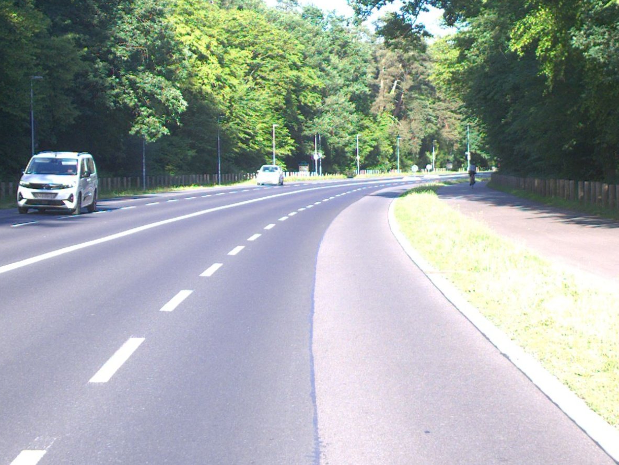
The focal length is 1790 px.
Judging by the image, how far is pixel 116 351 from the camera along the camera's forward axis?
14140 millimetres

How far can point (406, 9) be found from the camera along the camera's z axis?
7147cm

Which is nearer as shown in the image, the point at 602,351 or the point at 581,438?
the point at 581,438

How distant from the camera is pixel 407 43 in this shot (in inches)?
2793

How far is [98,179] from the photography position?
53.1 meters

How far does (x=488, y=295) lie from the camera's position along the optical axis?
20.4m

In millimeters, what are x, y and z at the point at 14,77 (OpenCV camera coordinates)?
(-11681, -6114, 70876)

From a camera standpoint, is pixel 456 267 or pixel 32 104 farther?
pixel 32 104

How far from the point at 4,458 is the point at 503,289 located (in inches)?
510

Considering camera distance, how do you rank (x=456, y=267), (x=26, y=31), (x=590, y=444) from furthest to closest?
(x=26, y=31) → (x=456, y=267) → (x=590, y=444)

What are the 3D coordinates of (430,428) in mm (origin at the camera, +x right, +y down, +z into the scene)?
(701, 1122, 10391)

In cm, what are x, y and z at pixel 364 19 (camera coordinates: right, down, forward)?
(216, -822, 6956)

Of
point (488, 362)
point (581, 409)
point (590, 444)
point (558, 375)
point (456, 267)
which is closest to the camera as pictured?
point (590, 444)

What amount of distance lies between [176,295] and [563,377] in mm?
7625

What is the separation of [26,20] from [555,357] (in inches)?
2396

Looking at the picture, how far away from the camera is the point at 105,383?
12.1 m

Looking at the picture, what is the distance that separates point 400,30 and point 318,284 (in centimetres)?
4992

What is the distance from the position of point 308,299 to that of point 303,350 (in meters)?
4.83

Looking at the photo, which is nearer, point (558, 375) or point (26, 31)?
point (558, 375)

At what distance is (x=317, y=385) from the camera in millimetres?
12247

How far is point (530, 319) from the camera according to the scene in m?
17.5

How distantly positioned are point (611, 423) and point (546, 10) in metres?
41.0

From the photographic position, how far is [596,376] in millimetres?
12904
